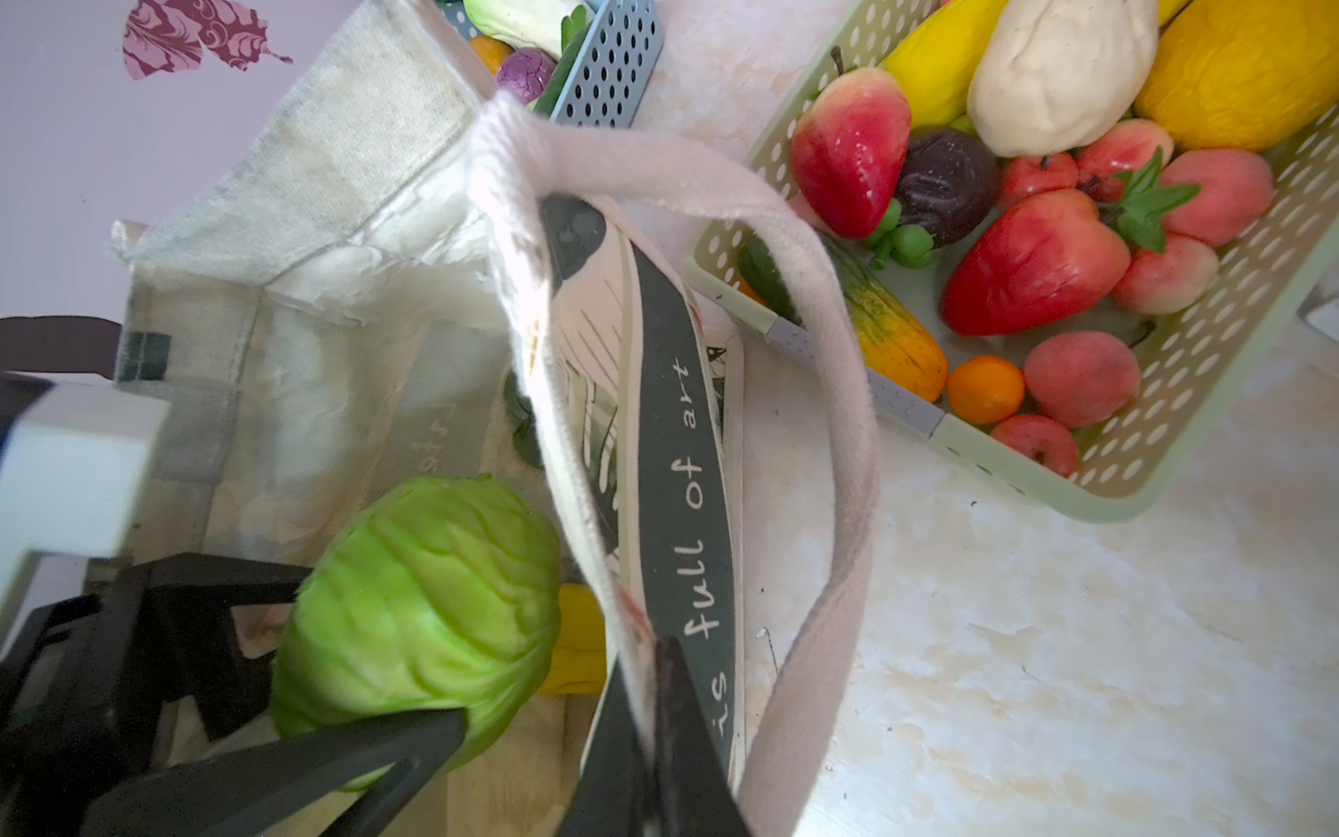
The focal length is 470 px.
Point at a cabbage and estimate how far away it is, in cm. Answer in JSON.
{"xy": [425, 612], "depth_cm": 14.2}
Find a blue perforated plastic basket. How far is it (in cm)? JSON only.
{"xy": [625, 39], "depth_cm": 36.0}
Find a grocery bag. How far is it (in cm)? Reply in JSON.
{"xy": [415, 254], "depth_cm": 17.9}
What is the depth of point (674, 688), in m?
0.077
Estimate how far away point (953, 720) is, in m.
0.227
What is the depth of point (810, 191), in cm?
25.7
